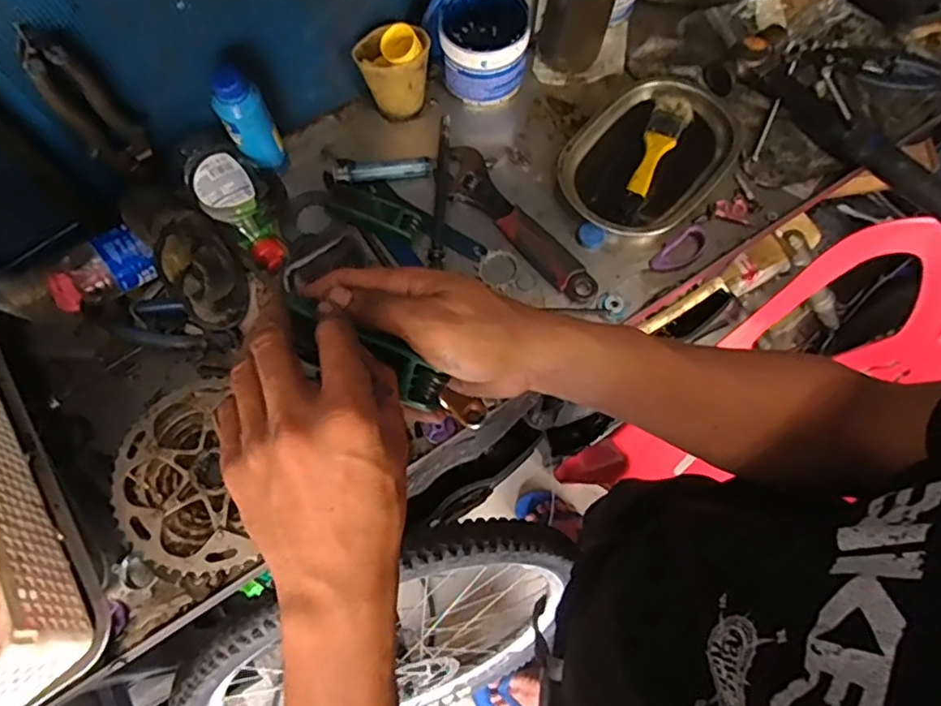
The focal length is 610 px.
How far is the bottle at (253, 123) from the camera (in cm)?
65.6
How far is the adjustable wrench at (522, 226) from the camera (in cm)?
68.4
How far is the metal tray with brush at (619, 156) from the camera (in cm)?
71.2
